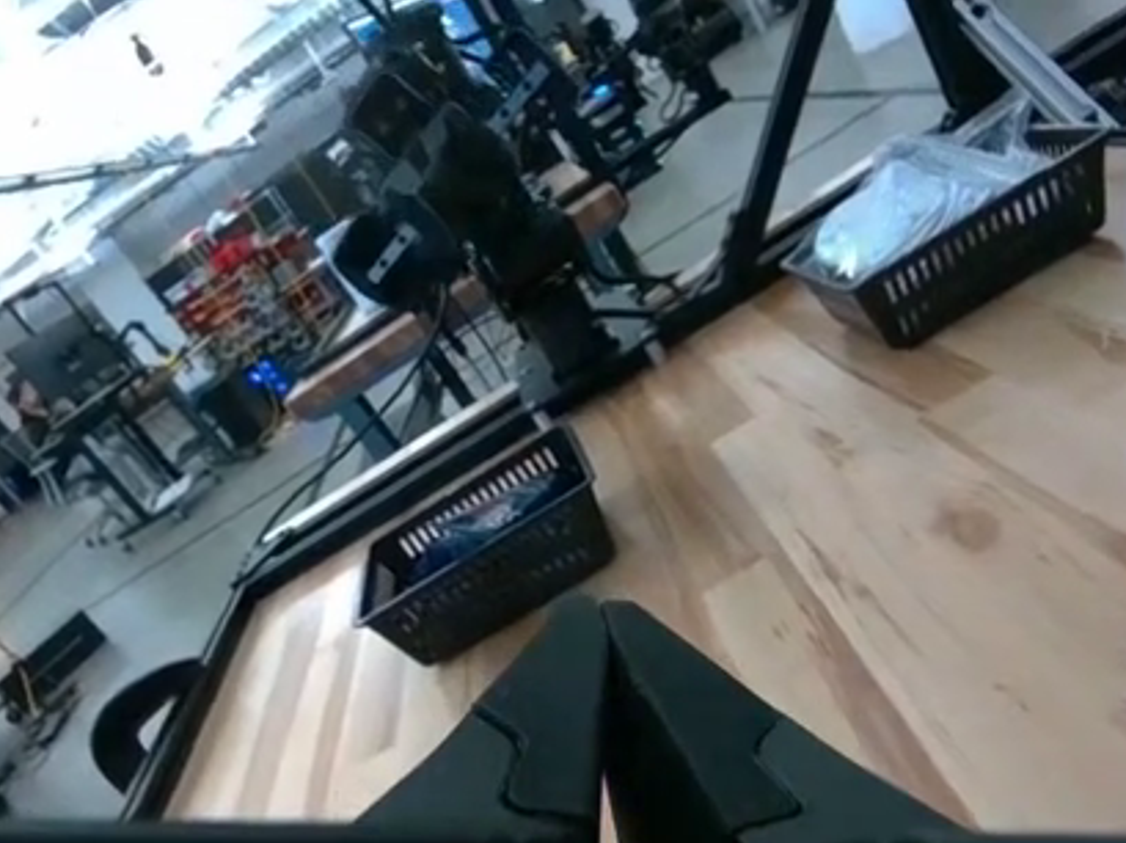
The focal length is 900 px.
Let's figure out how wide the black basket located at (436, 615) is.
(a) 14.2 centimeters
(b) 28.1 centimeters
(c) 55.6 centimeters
(a)
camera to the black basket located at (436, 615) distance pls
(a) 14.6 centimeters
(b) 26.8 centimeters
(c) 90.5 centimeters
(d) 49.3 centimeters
(d)
